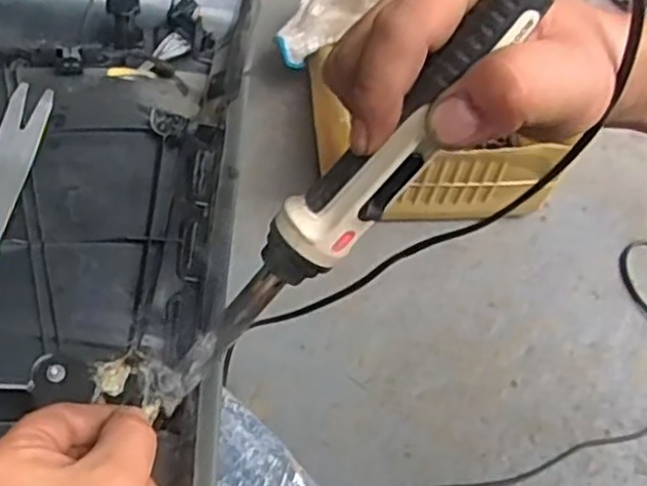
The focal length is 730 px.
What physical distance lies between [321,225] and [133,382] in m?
0.120

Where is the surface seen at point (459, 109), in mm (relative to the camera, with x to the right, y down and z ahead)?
(42, -42, 243)

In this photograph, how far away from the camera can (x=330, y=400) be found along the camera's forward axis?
0.584 m

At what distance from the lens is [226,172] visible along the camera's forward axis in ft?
1.332

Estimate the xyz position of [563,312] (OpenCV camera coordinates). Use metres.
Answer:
(0.206, 0.061, 0.671)

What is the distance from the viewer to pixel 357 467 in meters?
0.561

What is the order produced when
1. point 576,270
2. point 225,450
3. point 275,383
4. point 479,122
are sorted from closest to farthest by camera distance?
point 479,122
point 225,450
point 275,383
point 576,270

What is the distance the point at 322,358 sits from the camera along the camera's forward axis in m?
0.600

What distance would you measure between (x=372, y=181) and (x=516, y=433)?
1.321 ft

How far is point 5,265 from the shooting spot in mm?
338

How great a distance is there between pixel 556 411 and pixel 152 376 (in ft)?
1.324

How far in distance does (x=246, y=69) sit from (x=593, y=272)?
0.396 m

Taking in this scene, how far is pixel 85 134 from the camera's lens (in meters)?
0.409

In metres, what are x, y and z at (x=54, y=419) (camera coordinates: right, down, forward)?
(-0.109, 0.072, 0.283)

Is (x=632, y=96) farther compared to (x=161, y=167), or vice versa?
(x=161, y=167)

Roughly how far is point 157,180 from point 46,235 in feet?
0.239

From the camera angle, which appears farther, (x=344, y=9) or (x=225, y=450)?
(x=344, y=9)

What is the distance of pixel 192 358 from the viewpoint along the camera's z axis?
1.010 ft

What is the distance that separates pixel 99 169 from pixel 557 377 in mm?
425

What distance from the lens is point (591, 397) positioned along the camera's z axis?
0.631m

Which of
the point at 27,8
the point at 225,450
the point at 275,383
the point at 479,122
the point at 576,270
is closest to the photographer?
the point at 479,122

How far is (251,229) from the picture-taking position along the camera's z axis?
658 millimetres

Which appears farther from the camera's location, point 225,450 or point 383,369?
point 383,369
